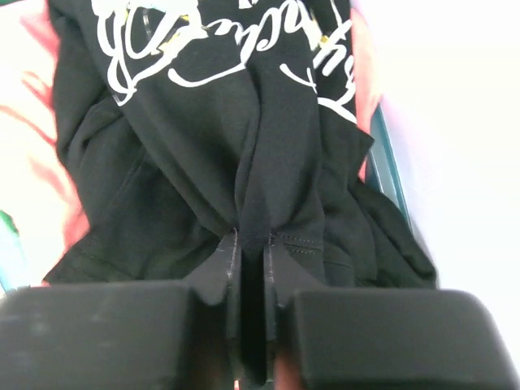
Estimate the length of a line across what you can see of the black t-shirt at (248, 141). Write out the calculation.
Physical size ~ 16.2 cm
Opposite edges: (58, 140), (371, 143)
Apparent size = sqrt((371 - 58)**2 + (143 - 140)**2) = 313 px
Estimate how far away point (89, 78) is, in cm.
15.5
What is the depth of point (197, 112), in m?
0.139
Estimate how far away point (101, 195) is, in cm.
15.5
